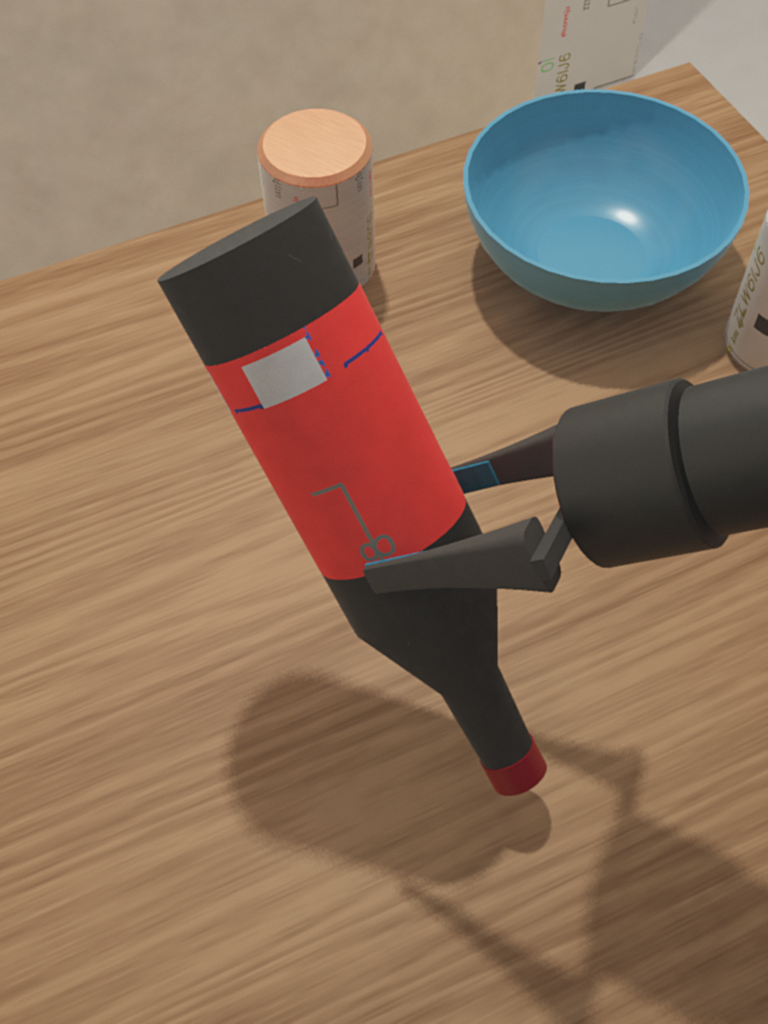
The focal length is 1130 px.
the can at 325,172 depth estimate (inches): 28
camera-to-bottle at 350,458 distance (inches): 19
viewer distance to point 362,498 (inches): 19
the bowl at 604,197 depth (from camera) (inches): 33
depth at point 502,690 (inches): 22
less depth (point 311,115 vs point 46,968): point 46,968
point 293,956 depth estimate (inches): 22
